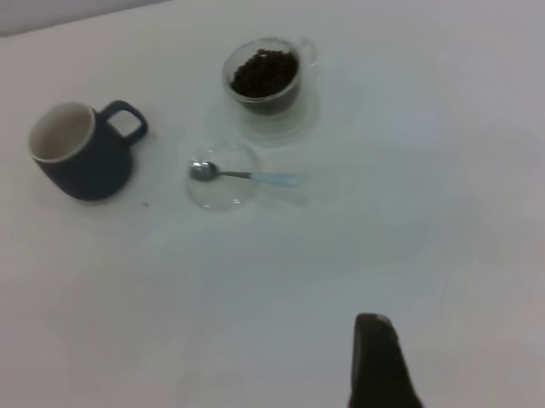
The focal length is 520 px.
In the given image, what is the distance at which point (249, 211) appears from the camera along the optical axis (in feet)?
1.807

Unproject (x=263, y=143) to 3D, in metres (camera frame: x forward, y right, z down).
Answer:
(0.588, -0.005, -0.075)

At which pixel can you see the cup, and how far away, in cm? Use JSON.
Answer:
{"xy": [81, 154], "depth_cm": 53.0}

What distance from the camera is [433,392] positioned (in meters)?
0.432

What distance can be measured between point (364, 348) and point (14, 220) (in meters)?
0.602

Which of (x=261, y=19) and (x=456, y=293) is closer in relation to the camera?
(x=456, y=293)

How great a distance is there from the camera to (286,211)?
0.541 m

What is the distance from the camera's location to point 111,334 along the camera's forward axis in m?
0.522

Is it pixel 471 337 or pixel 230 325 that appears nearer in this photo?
pixel 471 337

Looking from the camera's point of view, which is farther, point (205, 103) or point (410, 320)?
point (205, 103)

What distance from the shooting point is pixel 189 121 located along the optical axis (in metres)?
0.627

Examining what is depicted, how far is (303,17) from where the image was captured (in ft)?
2.186

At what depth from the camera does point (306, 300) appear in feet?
1.612

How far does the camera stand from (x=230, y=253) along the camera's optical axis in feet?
1.746

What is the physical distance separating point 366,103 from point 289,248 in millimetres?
192

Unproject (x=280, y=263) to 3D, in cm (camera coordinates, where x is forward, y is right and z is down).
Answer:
(51.5, 1.2, 5.4)

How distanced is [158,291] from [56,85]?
35.8cm

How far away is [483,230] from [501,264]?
0.117 feet
